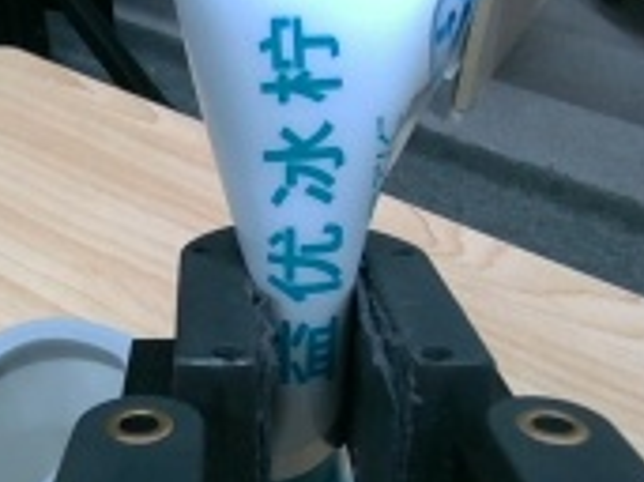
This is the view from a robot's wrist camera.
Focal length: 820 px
Not the pixel distance, the real one: how far is the surface at column 450, row 118 from the surface at column 32, row 235? Report lengths in inches. Just the number. Answer: 46.8
how far away is the surface at column 450, row 118 from the camera in this shot
Report lengths in inches. Just the number. Answer: 57.9
Can you see whether the surface at column 28, row 446 or the surface at column 427, row 359 is farther from the camera? Answer: surface at column 28, row 446
